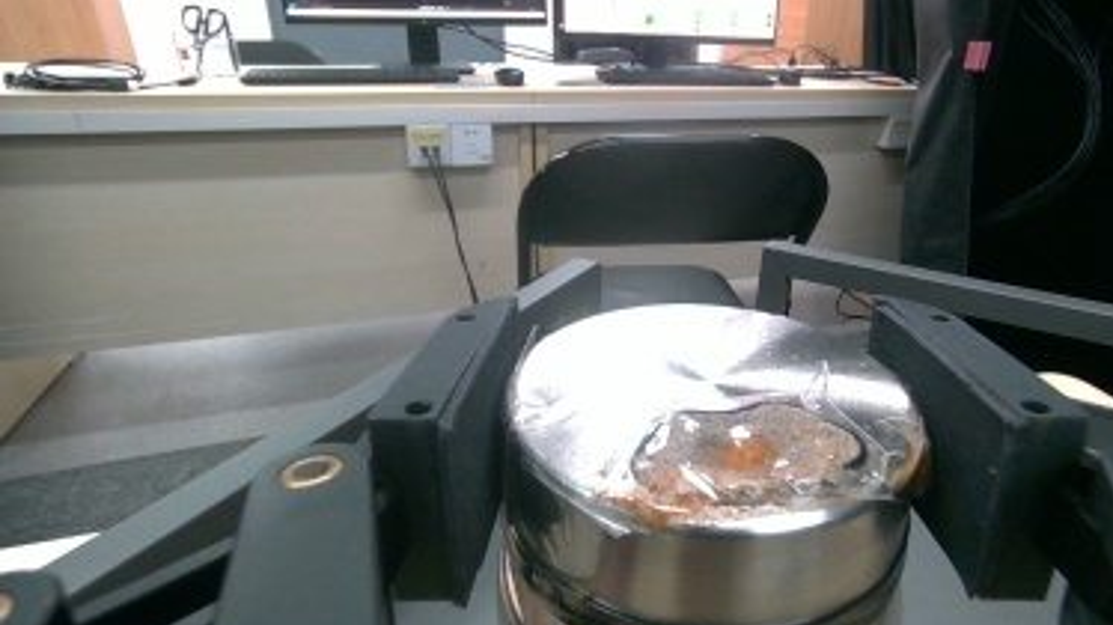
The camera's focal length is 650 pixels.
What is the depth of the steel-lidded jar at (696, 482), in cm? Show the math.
Physical size ≈ 4.7 cm
Edges: (506, 473), (907, 492)
Apparent size = √((907 - 506)² + (492 - 473)²) = 401 px
Distance from the camera = focal length · physical size / apparent size = 650 · 4.7 / 401 = 7.6 cm
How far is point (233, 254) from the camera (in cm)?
133.4
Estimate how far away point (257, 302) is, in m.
1.390
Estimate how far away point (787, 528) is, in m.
0.067
